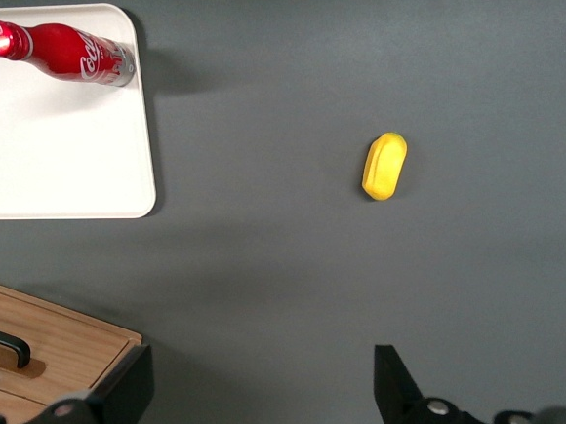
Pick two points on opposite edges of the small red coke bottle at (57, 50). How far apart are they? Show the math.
Real size ≈ 5.0 cm
Endpoints: (50, 75), (66, 25)
Apparent size = √((66 − 50)² + (75 − 25)²) = 52 px
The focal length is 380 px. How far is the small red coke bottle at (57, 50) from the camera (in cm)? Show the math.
Distance = focal length × real size / apparent size = 380 × 5.0 / 52 = 36.5 cm
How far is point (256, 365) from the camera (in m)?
0.591
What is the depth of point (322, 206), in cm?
51.0
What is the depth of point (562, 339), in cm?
55.0
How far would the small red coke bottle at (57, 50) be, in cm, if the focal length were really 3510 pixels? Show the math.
Distance = focal length × real size / apparent size = 3510 × 5.0 / 52 = 337.5 cm
